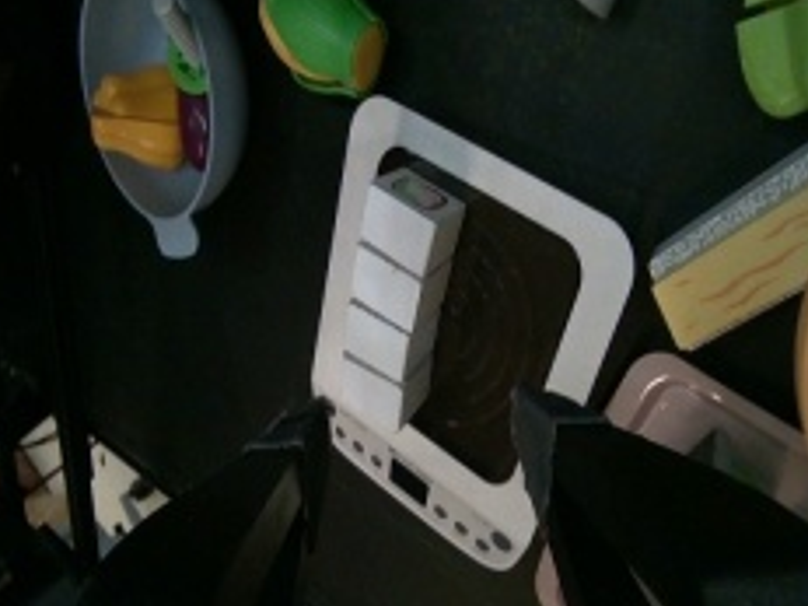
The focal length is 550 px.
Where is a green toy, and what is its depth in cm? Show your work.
Pixel: (320, 26)
Edges: (286, 61), (364, 2)
Size in the image = √((364 - 286)² + (61 - 2)²) = 98 px
True size ≈ 4.8 cm
Depth = focal length · true size / size in the image = 550 · 4.8 / 98 = 26.9 cm
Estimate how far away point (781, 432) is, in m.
0.25
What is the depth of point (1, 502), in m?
0.72
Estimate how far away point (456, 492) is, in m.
0.32
